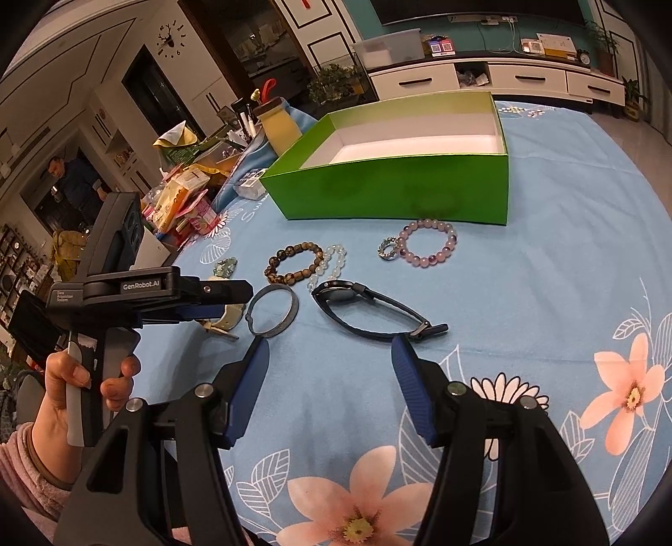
Work out how far the spot at pixel column 275, row 417 is from the camera's viewpoint. Measure in mm. Write numbers in words.
one hundred seventy-six millimetres

State how much farther from the camera the spot at pixel column 404, row 323 is than the spot at pixel column 217, row 410. Measure in mm. Write numbers in words.
one hundred sixteen millimetres

Is the spot at pixel column 357, row 258 further back in the scene than the spot at pixel column 389, row 438? (Y/N)
Y

How much distance separates the camera from the spot at pixel column 291, row 472, in mm? Write numbers in words.
one hundred forty-two millimetres

Estimate the distance that separates the spot at pixel column 275, row 417 and the spot at pixel column 291, row 472. Measure in mm. Write numbers in words.
forty-seven millimetres

